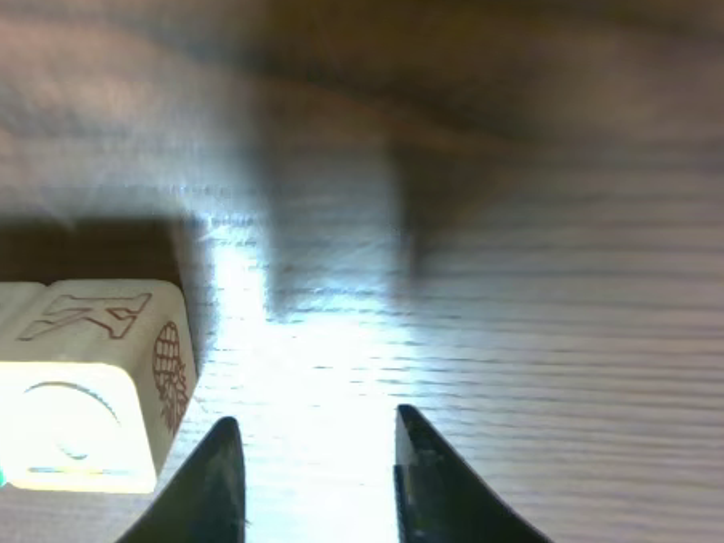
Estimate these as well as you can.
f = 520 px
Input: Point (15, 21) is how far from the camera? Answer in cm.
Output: 8.5 cm
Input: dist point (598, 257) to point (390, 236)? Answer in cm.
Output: 4.1 cm
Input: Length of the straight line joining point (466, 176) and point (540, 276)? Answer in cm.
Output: 2.7 cm
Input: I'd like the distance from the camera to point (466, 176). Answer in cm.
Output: 10.1 cm
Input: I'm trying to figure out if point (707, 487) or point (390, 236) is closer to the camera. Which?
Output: Point (390, 236)
